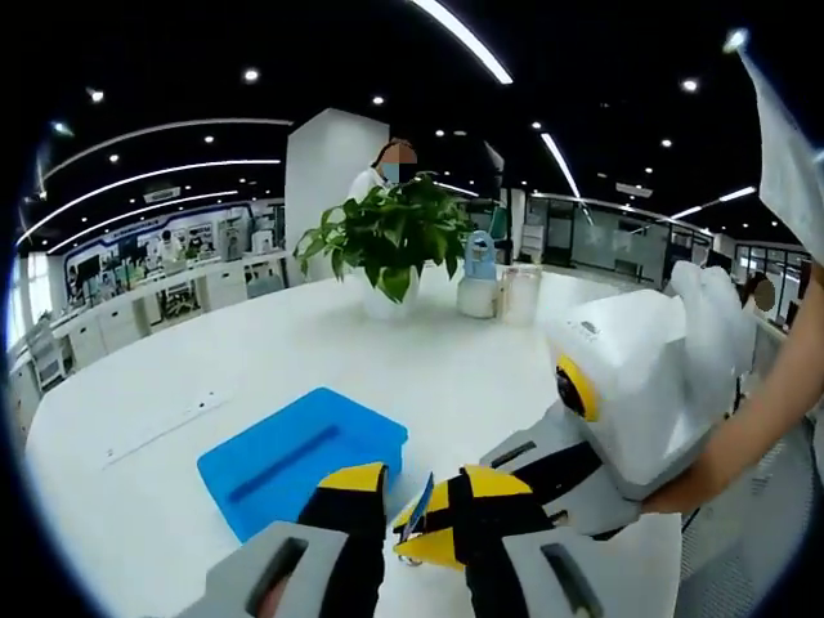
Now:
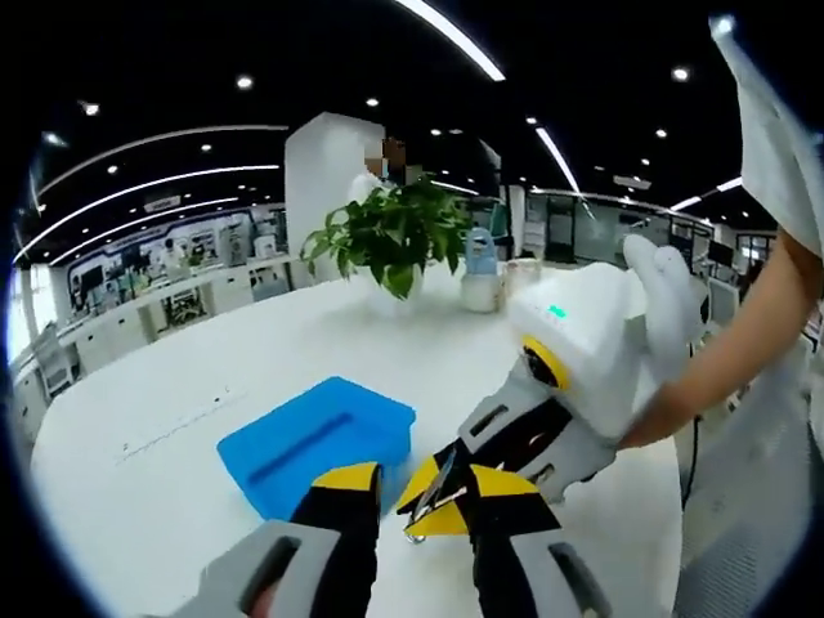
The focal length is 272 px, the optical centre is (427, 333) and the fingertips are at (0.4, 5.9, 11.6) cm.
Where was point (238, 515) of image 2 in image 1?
[218, 535]
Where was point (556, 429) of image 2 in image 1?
[582, 474]
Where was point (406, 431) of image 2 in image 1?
[397, 451]
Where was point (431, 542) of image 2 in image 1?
[426, 568]
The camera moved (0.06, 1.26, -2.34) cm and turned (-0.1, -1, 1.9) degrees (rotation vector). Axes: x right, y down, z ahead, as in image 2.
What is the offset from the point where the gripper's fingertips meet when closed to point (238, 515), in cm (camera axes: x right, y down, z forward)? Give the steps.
Match in image 1: (218, 535)
Lens distortion: too large to triangulate
Estimated depth ≈ 16.2 cm
Right of the camera ≈ -17.4 cm
Down from the camera ≈ 16.8 cm
From the fingertips = (right, down, depth) - fingertips = (-17.4, 16.8, 16.2) - (0.4, 5.9, 11.6) = (-17.8, 10.9, 4.6) cm
Between the fingers? no
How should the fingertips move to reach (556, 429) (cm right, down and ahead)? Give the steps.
Match in image 1: (582, 474)
Lens distortion: too large to triangulate
Estimated depth ≈ 13.6 cm
Right of the camera ≈ 7.4 cm
Down from the camera ≈ 5.5 cm
From the fingertips = (right, down, depth) - fingertips = (7.4, 5.5, 13.6) - (0.4, 5.9, 11.6) = (7.0, -0.4, 2.0) cm
Between the fingers? no
